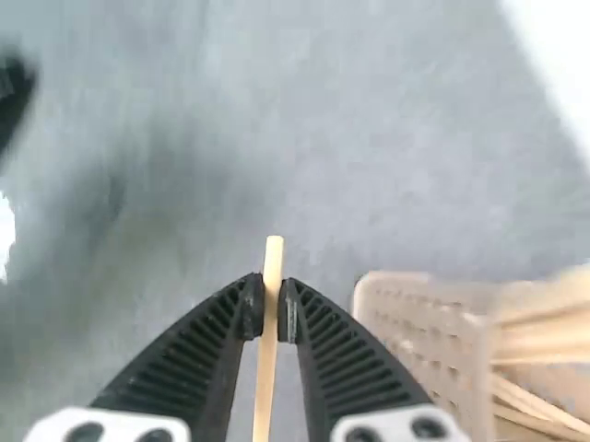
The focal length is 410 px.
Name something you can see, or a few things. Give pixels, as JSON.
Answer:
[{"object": "beige perforated basket", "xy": [424, 322]}, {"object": "single wooden chopstick", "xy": [268, 322]}]

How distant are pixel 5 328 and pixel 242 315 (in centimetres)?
22.5

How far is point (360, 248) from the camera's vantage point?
0.325m

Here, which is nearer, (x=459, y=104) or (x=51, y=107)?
(x=51, y=107)

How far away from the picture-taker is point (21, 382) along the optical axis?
0.259 metres

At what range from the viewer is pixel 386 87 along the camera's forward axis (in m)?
0.337

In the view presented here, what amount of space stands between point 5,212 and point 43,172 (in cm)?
3.3

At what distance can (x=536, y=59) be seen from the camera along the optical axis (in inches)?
14.72

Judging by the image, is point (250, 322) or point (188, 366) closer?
point (188, 366)

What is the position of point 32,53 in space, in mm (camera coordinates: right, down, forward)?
(-175, -108, 266)

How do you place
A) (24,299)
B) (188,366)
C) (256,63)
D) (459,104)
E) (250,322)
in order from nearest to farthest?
(188,366) < (250,322) < (24,299) < (256,63) < (459,104)

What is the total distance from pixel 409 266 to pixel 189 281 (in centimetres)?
17.1

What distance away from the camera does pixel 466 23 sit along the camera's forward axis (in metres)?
0.359

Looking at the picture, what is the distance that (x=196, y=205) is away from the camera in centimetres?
29.2

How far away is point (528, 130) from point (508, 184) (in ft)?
0.177

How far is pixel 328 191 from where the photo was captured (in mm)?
320

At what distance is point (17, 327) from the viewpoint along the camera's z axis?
0.855 feet

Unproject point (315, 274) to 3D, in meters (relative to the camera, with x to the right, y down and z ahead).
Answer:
(0.008, 0.040, 0.313)
